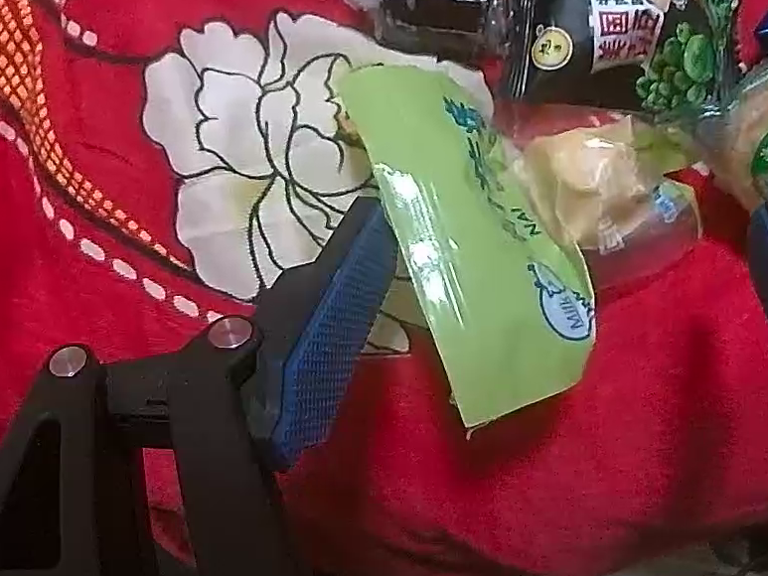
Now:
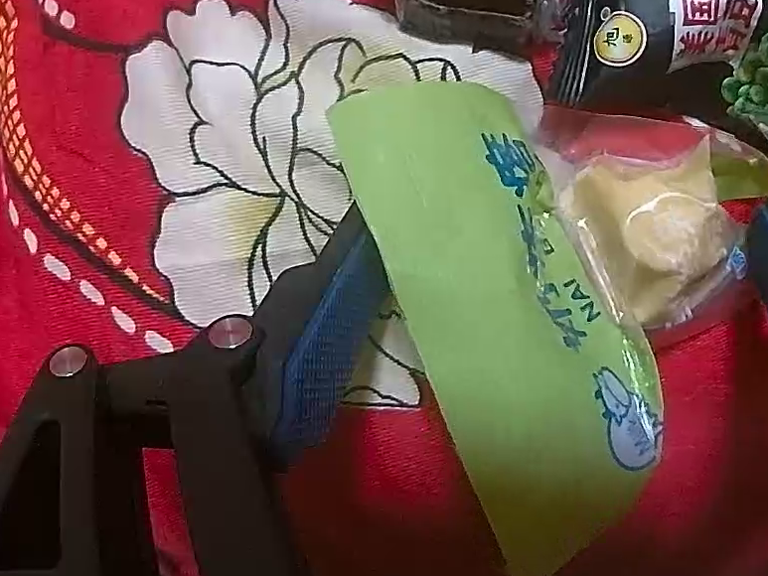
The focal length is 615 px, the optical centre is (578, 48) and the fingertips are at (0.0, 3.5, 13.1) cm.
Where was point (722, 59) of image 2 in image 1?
[634, 62]
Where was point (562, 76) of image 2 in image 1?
[508, 79]
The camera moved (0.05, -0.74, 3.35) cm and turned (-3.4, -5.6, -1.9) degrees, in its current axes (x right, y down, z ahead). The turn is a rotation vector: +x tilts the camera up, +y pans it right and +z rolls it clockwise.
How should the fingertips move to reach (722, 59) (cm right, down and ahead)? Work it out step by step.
In image 1: (634, 62)
Lens distortion: small
Without the rotation = (634, 62) rotated by (3.4, 5.6, 1.9) degrees = (695, 28)
Parallax in y = 28 - 59 = -31 px
Pixels from centre = 28 - 48 = -20 px
Depth = (focal length * move down - pixels from centre * move ahead) / parallax = (615 * (-0.74) - (-20) * 3.35) / (-31) = (-455.1 - (-67)) / (-31) = -388.1 / (-31) = 12.5 cm
Right of the camera = (x - centre x) * depth / focal length = (722 - 578) * 12.5 / 615 = 2.9 cm
Down from the camera = (y - centre y) * depth / focal length = (59 - 48) * 12.5 / 615 = 0.2 cm
From the fingertips = (right, down, depth) - fingertips = (2.9, 0.2, 12.5) - (0.0, 3.5, 13.1) = (2.9, -3.3, -0.6) cm
Would closing now pinch that exact spot? no
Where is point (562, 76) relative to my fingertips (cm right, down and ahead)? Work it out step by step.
In image 1: (508, 79)
Lens distortion: small
Without the rotation = (508, 79) rotated by (3.4, 5.6, 1.9) degrees = (568, 41)
Parallax in y = 41 - 76 = -35 px
Pixels from centre = 41 - 48 = -7 px
Depth = (focal length * move down - pixels from centre * move ahead) / parallax = (615 * (-0.74) - (-7) * 3.35) / (-35) = (-455.1 - (-23.45)) / (-35) = -431.65 / (-35) = 12.3 cm
Right of the camera = (x - centre x) * depth / focal length = (562 - 578) * 12.3 / 615 = -0.3 cm
Down from the camera = (y - centre y) * depth / focal length = (76 - 48) * 12.3 / 615 = 0.6 cm
From the fingertips = (right, down, depth) - fingertips = (-0.3, 0.6, 12.3) - (0.0, 3.5, 13.1) = (-0.3, -2.9, -0.8) cm
Would closing now pinch that exact spot? no
